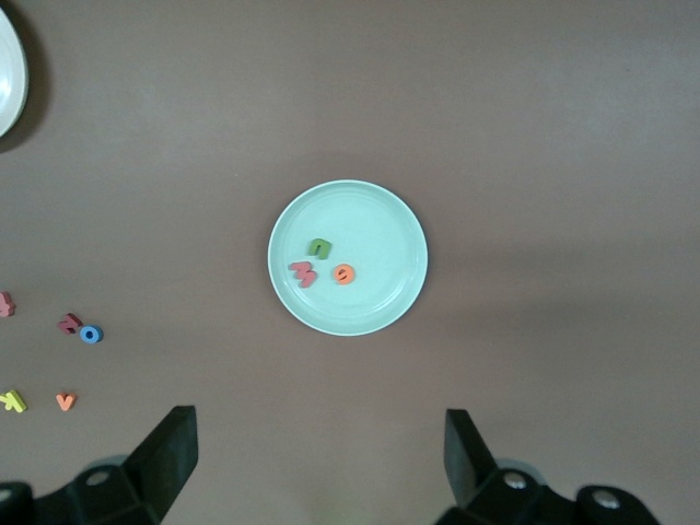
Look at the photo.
The surface at column 645, row 492 sits 0.616 m from the camera.
The surface at column 103, row 300 has a depth from the camera of 0.569 m.
Along the camera's viewing axis, the surface at column 394, row 447 is 0.609 m out.
